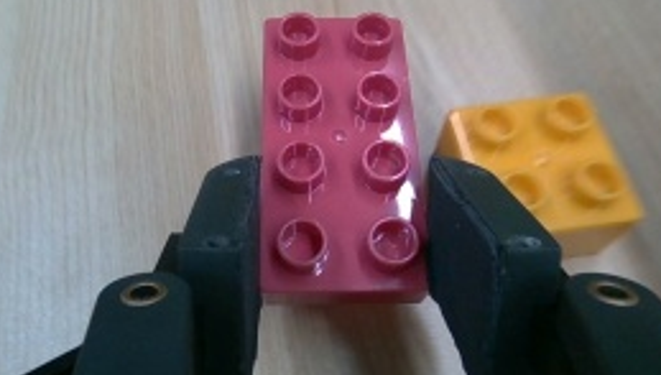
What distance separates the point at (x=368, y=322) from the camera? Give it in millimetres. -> About 120 millimetres
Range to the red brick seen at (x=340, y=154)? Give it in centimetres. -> About 10.6 centimetres
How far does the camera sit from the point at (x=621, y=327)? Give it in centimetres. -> About 6.4 centimetres
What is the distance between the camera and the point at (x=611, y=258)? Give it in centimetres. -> About 12.8 centimetres
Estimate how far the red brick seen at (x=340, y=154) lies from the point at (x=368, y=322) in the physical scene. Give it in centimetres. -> About 3.8 centimetres
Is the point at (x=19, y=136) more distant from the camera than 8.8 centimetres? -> Yes
